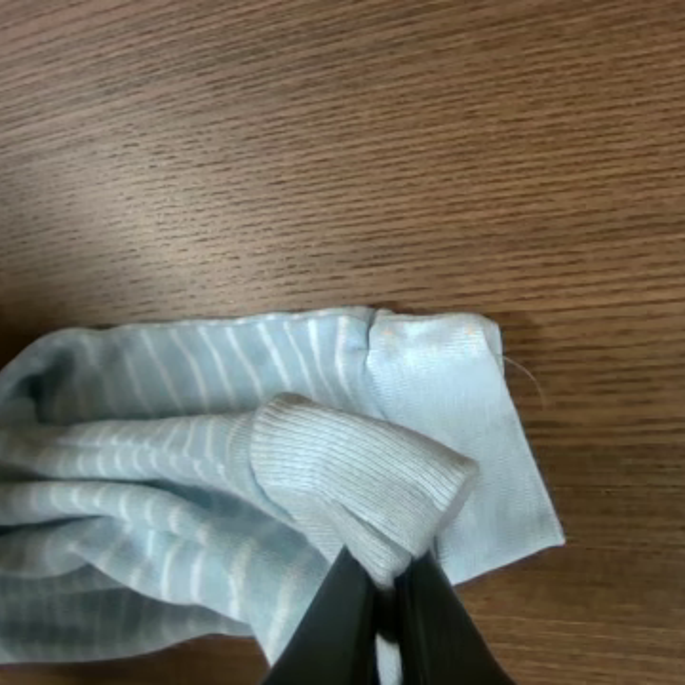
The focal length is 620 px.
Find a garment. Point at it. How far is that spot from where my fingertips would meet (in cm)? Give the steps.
Where the fingertips would meet: at (396, 567), depth ≈ 9.5 cm
Garment: at (109, 510), depth ≈ 18.7 cm
Ahead = object depth - fingertip depth = 18.7 - 9.5 = 9.2 cm
Right of the fingertips ≈ -8.7 cm
Down from the fingertips ≈ 1.7 cm
Straight-line distance = √(ahead² + right² + down²) = √(9.2² + (-8.7)² + 1.7²) = 12.8 cm
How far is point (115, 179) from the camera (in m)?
0.188
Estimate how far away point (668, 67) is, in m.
0.144
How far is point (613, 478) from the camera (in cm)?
15.9
